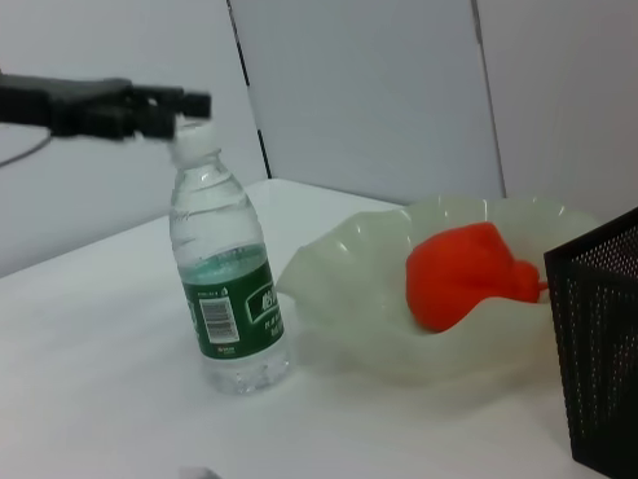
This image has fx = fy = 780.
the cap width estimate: 2.9 centimeters.
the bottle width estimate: 5.7 centimeters.
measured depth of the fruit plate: 58.7 centimeters.
